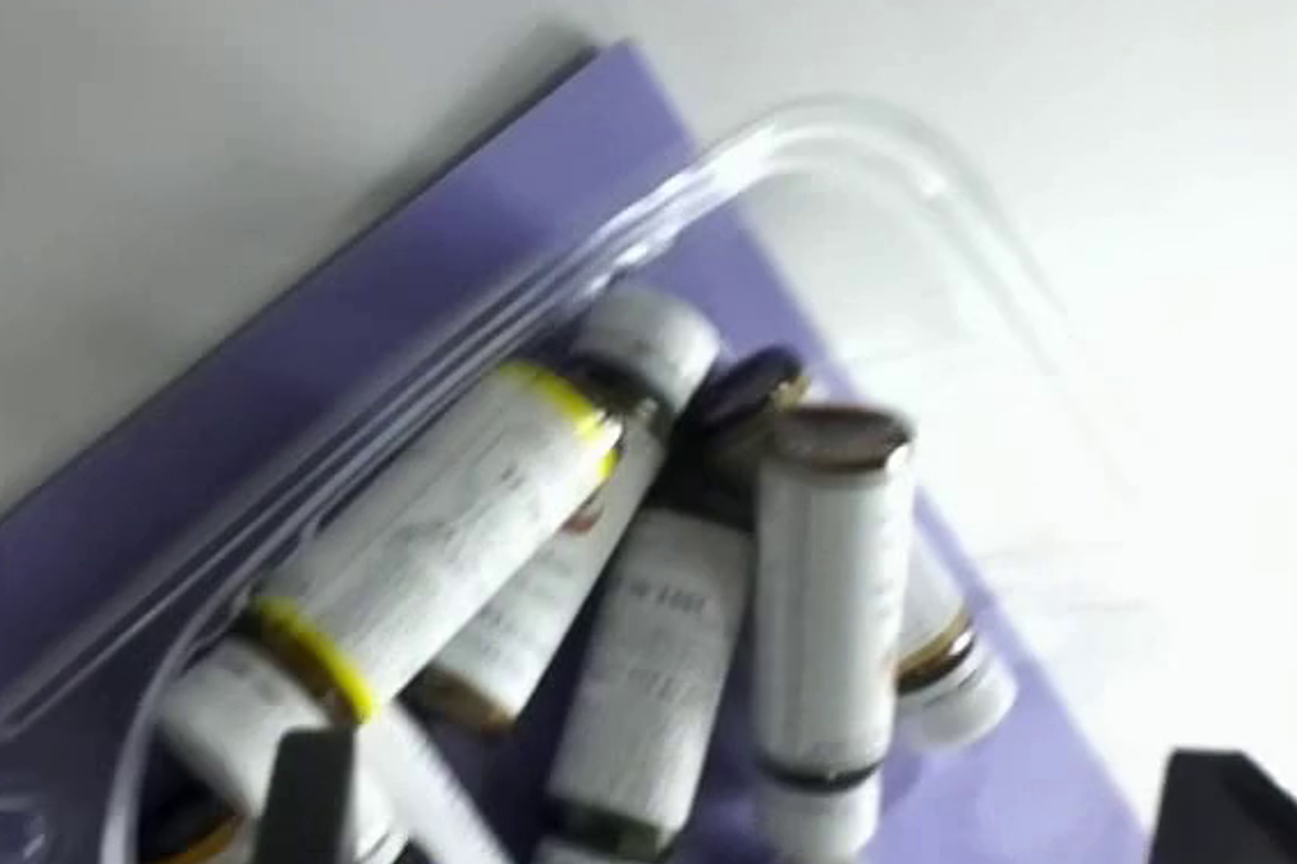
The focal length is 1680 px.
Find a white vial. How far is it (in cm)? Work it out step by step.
Position in the image: (459, 507)
Opposite edges: (299, 668), (579, 388)
Size in the image = sqrt((579 - 299)**2 + (668 - 388)**2) = 396 px
Physical size ~ 5.6 cm
Distance = focal length * physical size / size in the image = 1680 * 5.6 / 396 = 23.8 cm
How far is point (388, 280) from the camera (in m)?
0.276
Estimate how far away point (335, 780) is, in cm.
14.6
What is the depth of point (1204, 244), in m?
0.342
